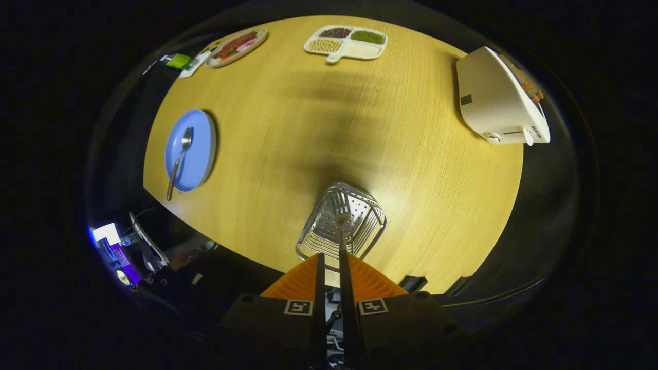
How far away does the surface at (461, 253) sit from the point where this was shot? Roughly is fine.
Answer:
0.24 m
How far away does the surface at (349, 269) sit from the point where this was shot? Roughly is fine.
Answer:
0.11 m
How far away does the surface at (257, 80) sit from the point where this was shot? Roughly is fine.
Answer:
0.24 m
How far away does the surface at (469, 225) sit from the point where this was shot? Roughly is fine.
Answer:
0.22 m
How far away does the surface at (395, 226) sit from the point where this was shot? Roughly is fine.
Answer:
0.26 m
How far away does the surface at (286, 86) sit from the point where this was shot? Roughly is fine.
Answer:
0.24 m
